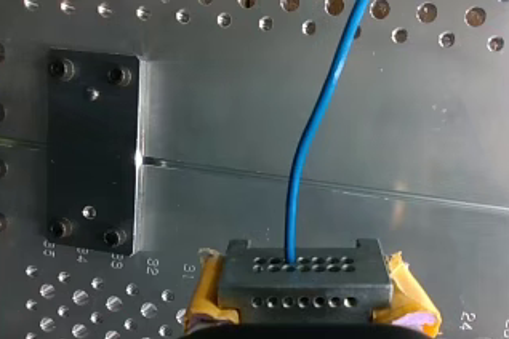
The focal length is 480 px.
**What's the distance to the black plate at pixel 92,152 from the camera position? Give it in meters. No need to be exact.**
0.24 m

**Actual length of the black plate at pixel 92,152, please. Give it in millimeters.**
98 mm

